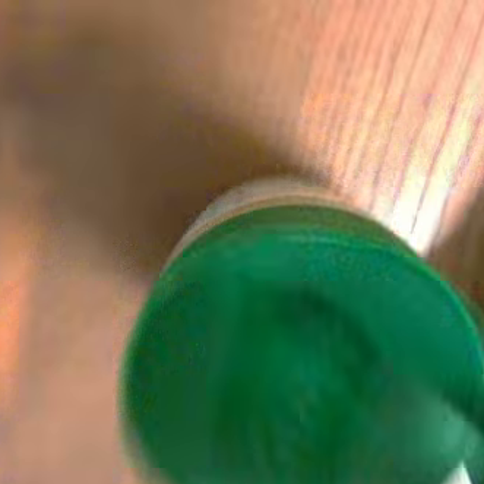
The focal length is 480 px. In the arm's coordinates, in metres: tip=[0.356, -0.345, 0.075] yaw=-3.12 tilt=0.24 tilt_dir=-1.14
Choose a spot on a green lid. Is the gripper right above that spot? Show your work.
Green lid: pixel (243, 446)
Going straight down, the gripper lands at: (200, 435)
Offset right in the image ~ 0.008 m
Offset up in the image ~ 0.002 m
Image right, in the arm's axes = (cos(yaw), sin(yaw)) = (cos(-3.12), sin(-3.12)) = (-1.000, -0.022)
Image up, in the arm's axes = (-sin(yaw), cos(yaw)) = (0.022, -1.000)
Move = offset right * image right + offset up * image up = 0.008 * (-1.000, -0.022) + 0.002 * (0.022, -1.000) = (-0.008, -0.002) m
New position = tip + move = (0.356, -0.345) + (-0.008, -0.002) = (0.348, -0.347) m
Length of the move = sqrt((-0.008)**2 + (-0.002)**2) = 0.008 m
Lined up (within 0.02 m)? 0.008 < 0.02, so yes
